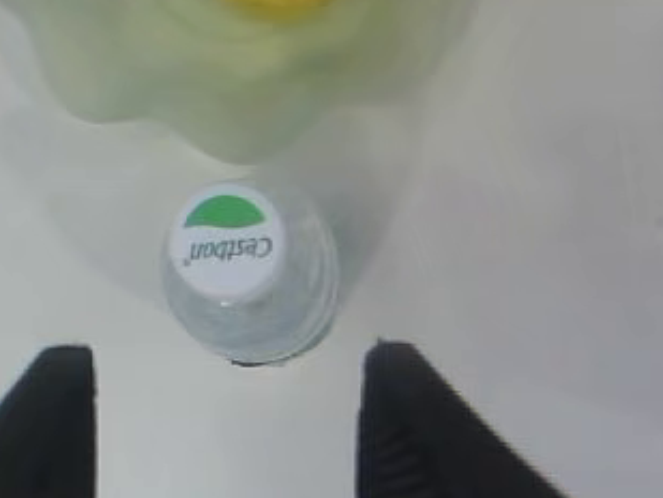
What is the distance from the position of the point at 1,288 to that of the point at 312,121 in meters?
0.158

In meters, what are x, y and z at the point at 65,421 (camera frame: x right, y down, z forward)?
(-0.025, 0.016, 0.099)

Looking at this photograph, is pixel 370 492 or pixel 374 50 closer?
pixel 370 492

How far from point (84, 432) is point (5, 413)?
12mm

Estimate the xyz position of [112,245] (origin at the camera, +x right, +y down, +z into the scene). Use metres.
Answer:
(-0.096, -0.001, 0.457)

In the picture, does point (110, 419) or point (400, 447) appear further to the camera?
point (110, 419)

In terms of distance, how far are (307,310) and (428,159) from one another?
153 millimetres

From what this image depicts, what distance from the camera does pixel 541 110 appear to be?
466 mm

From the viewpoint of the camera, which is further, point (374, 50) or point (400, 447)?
point (374, 50)

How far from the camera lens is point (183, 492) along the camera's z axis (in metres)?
0.444

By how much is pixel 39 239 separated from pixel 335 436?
15.3 centimetres

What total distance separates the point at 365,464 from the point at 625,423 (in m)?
0.353

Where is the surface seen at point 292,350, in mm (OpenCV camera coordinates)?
(-13, 34, 358)

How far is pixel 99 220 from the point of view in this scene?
45.9 cm

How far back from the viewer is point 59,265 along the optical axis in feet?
1.496

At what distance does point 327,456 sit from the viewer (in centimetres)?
44.7

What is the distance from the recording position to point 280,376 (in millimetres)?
451

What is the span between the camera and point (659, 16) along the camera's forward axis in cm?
47.1

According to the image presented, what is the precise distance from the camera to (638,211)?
46.0 cm

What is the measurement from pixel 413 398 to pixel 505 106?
0.373 m

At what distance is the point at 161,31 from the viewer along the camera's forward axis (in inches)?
18.29
